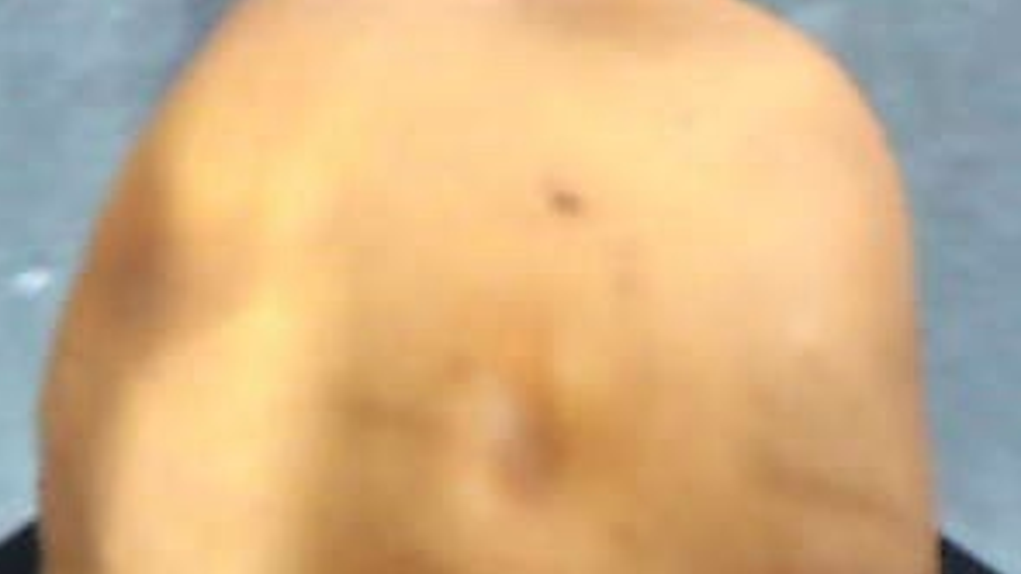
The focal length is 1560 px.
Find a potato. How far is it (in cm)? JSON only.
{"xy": [489, 527], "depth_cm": 8.0}
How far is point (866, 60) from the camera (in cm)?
15.2
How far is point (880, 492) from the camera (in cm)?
9.1
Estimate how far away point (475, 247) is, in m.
0.085
